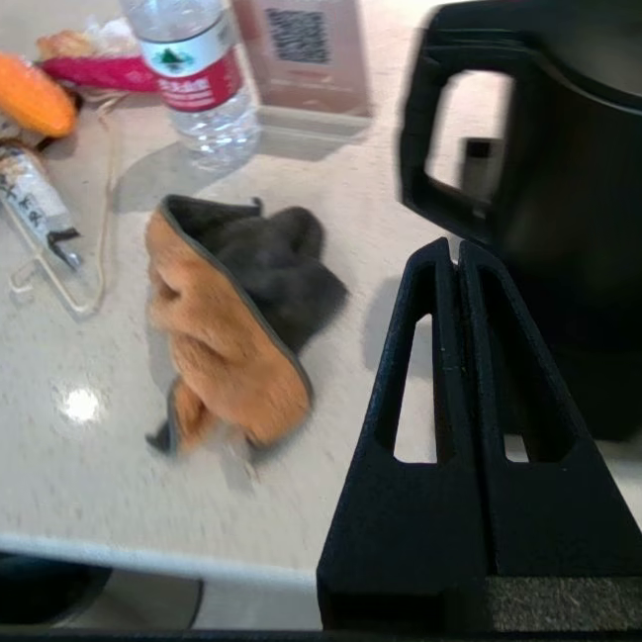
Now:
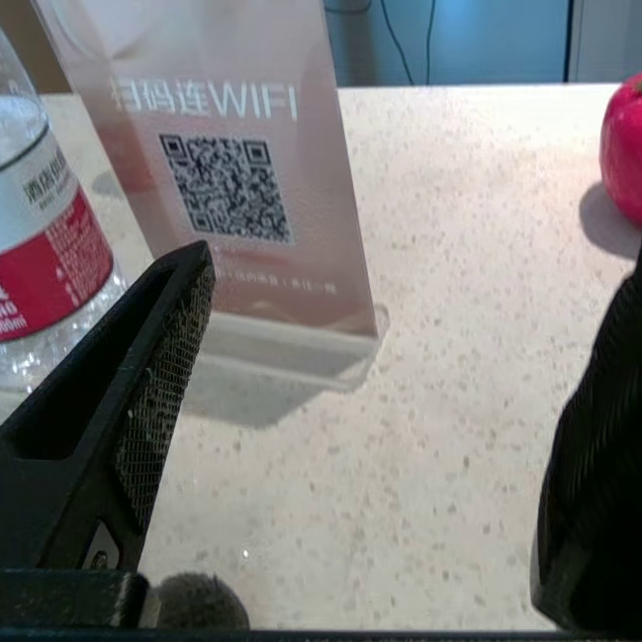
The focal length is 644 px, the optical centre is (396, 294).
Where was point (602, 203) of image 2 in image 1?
hidden
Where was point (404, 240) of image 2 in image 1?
[384, 70]
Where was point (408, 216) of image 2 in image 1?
[386, 55]
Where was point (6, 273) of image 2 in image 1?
[210, 75]
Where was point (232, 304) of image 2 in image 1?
[296, 101]
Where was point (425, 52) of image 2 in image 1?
out of view
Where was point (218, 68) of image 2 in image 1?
out of view
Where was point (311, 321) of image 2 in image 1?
[337, 111]
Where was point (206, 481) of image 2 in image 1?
[293, 183]
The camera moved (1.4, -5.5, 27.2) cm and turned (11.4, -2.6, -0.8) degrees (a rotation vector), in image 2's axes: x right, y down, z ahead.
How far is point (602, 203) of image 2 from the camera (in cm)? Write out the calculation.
Match in image 1: hidden, so can't triangulate
Estimated depth ~ 33.5 cm
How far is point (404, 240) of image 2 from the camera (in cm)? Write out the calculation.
Match in image 1: (384, 70)
Lens distortion: small
Corrected for the turn = (384, 70) rotated by (-11.4, 2.6, 0.8) degrees = (415, 206)
Disparity in y = 206 - 240 = -34 px
Pixels from centre = 206 - 294 = -88 px
Depth = (focal length * move down - pixels from centre * move ahead) / disparity = (644 * (-5.5) - (-88) * 27.2) / (-34) = (-3542 - (-2393.6)) / (-34) = -1148.4 / (-34) = 33.8 cm
